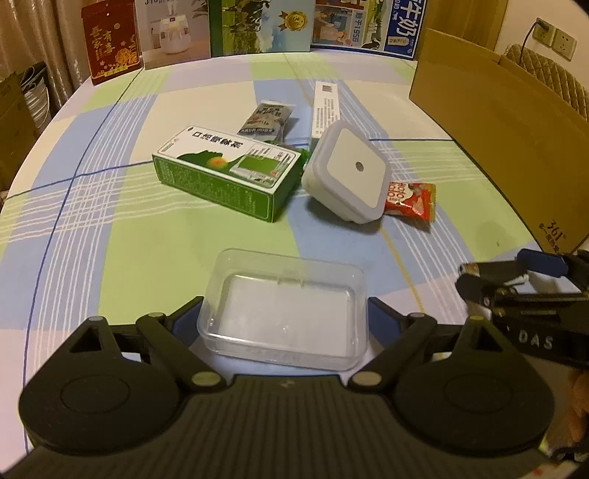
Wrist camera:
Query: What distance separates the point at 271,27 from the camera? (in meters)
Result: 0.421
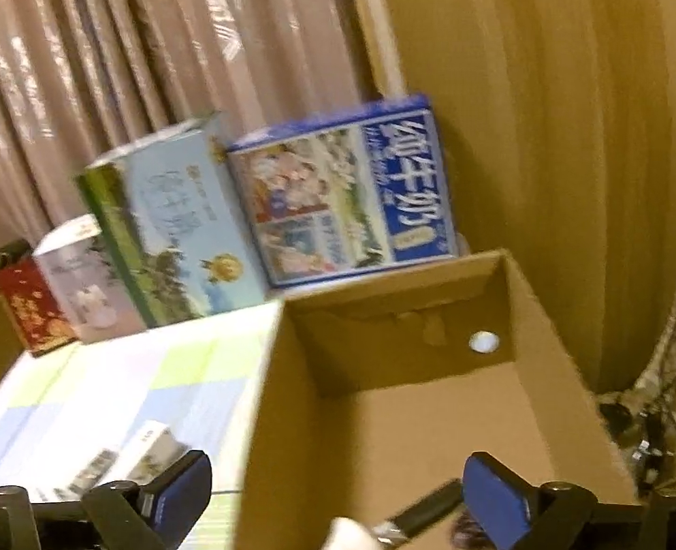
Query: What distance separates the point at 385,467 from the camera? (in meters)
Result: 0.431
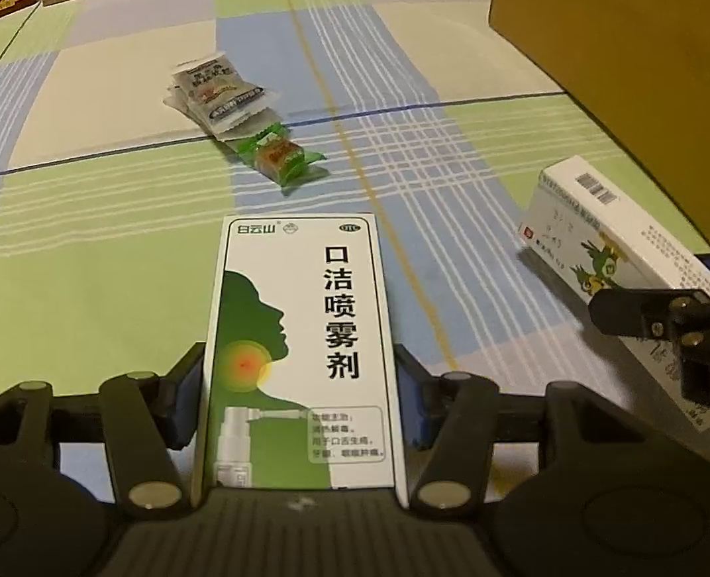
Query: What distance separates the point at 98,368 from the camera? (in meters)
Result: 0.184
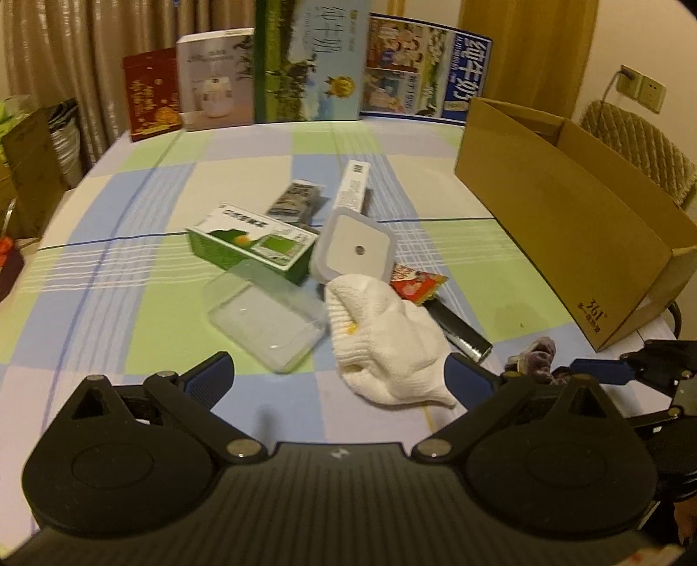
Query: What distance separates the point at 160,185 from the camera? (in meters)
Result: 0.392
